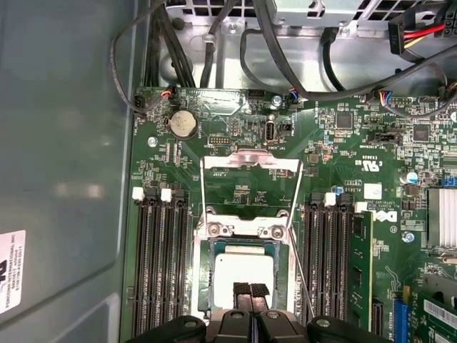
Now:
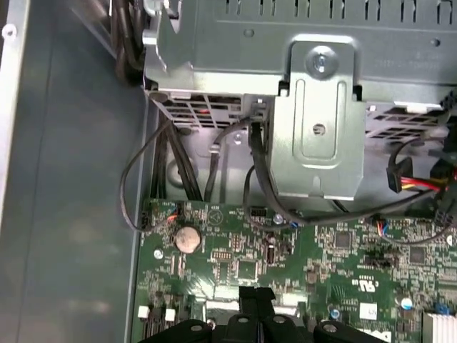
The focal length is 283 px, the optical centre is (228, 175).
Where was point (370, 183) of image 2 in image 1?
[370, 70]
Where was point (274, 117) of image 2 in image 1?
out of view
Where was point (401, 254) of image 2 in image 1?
[405, 132]
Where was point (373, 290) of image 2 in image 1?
[376, 170]
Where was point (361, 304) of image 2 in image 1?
[365, 185]
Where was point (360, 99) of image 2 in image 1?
out of view
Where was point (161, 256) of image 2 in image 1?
[155, 144]
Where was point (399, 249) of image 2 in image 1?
[402, 127]
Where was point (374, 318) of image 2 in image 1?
[379, 198]
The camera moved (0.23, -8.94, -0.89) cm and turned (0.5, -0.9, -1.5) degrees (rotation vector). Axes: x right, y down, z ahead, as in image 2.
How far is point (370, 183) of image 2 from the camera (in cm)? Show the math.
In image 1: (370, 70)
Lens distortion: small
Corrected for the turn = (370, 70) rotated by (-0.5, 0.9, 1.5) degrees = (378, 76)
Shift in y = 76 − 183 = -107 px
Pixels from centre = 76 − 175 = -99 px
Depth = (focal length × move down − pixels from centre × move ahead) ÷ shift = (283 × (-8.94) − (-99) × (-0.89)) ÷ (-107) = (-2530.02 − 88.11) ÷ (-107) = -2618.13 ÷ (-107) = 24.5 cm
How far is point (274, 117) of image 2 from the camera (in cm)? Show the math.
In image 1: out of view, so can't triangulate
Depth ≈ 15.0 cm
